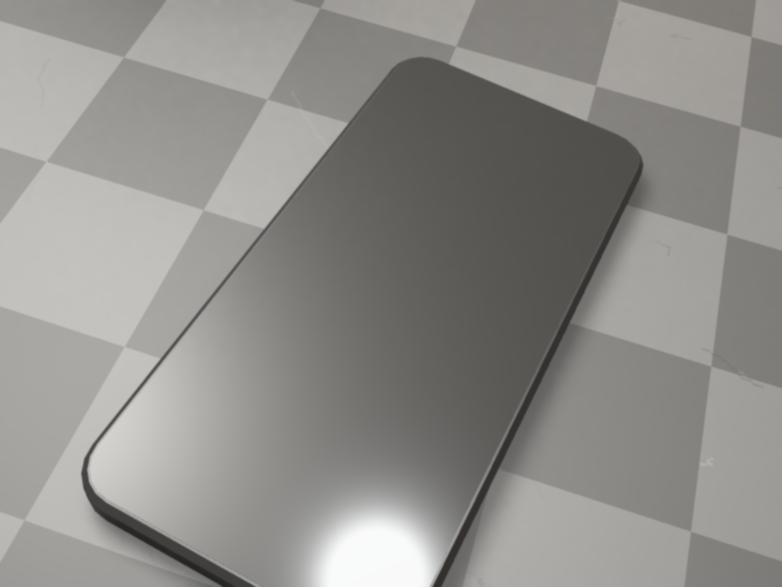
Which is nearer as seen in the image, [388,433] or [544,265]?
[388,433]

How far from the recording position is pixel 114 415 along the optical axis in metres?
0.207

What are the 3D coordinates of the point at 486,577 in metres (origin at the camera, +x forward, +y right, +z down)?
(0.194, 0.020, 0.059)

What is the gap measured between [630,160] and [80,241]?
147 millimetres

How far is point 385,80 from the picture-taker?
266 millimetres

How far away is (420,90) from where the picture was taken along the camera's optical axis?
0.265 metres

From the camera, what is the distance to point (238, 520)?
0.615 ft

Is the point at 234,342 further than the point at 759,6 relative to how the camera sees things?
No

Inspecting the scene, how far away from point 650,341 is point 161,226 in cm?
12.6

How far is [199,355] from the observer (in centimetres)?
20.8

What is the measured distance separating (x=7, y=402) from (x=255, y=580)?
0.233 feet

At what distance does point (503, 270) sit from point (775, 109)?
11.8cm

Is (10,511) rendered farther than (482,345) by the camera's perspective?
No

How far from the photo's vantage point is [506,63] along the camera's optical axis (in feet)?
0.945

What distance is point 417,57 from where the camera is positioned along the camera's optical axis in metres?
0.273

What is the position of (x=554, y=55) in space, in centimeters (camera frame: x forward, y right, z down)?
(29.2, 5.1, -7.4)

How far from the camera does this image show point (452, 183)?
0.806 ft
